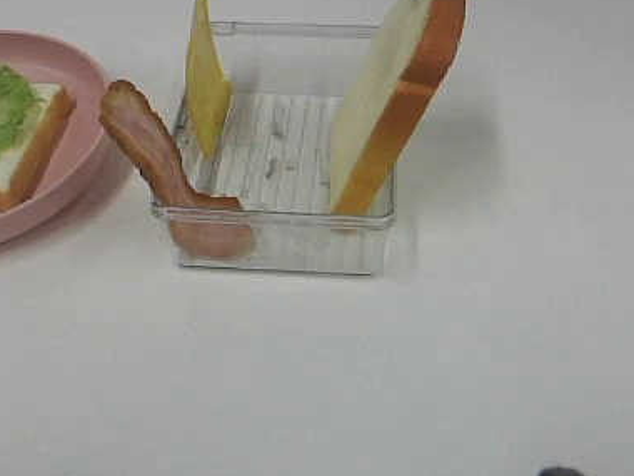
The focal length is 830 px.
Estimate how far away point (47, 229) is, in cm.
50.8
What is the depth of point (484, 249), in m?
0.491
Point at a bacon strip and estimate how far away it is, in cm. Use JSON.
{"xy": [130, 122], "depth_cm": 43.5}
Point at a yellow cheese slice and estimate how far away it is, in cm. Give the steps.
Position in the image: (209, 89)
Endpoints: (208, 0), (208, 156)
Span in pixels = 156 - 0 = 156 px
Actual span: about 9.8 cm
Depth = focal length * actual span / span in pixels = 830 * 9.8 / 156 = 52.1 cm
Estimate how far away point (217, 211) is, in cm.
44.7
